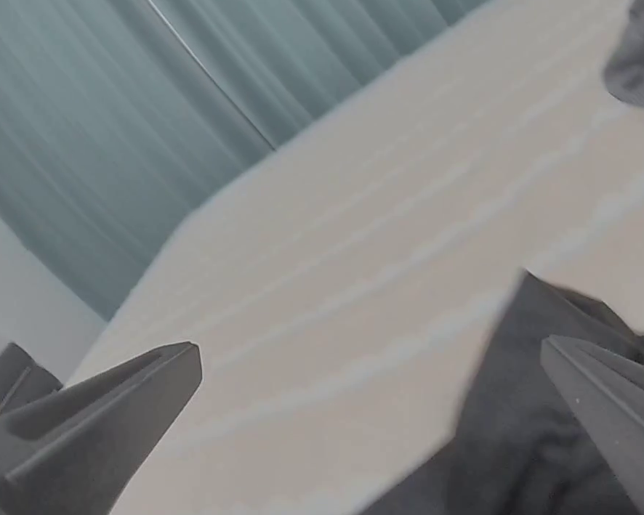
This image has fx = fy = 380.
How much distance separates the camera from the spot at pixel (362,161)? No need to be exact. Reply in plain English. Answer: Its depth is about 0.5 metres.
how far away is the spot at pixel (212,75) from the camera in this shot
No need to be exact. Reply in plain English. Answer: About 1.3 metres from the camera.
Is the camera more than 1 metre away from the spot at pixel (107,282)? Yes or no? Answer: Yes
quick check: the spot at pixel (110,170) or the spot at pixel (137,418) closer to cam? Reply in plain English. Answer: It looks like the spot at pixel (137,418) is nearer.
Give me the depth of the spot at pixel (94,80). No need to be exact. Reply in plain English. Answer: 1.3 metres, roughly.
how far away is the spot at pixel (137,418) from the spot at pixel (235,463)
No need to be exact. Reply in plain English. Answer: Best guess: 0.2 metres.
